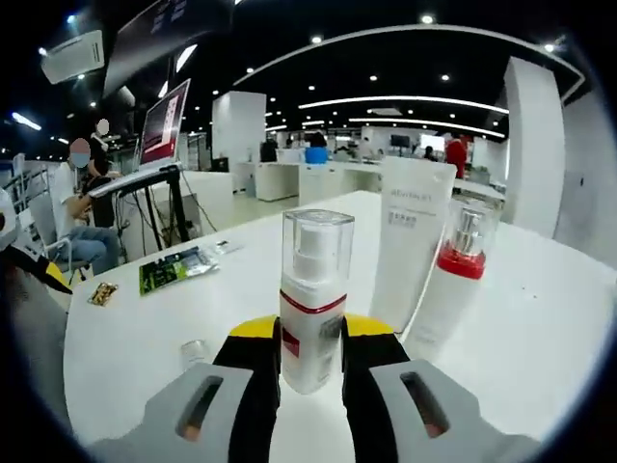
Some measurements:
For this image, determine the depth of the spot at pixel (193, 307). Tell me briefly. The distance between the lens and the spot at pixel (193, 307) is 9.1in.
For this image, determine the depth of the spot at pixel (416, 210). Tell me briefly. The distance between the lens and the spot at pixel (416, 210) is 5.1in.
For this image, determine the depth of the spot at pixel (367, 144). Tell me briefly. The distance between the lens and the spot at pixel (367, 144) is 196.9in.
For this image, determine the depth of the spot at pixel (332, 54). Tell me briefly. The distance between the lens and the spot at pixel (332, 54) is 99.9in.
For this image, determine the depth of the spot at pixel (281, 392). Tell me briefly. The distance between the lens and the spot at pixel (281, 392) is 5.3in.
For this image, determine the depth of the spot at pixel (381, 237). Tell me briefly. The distance between the lens and the spot at pixel (381, 237) is 6.1in.
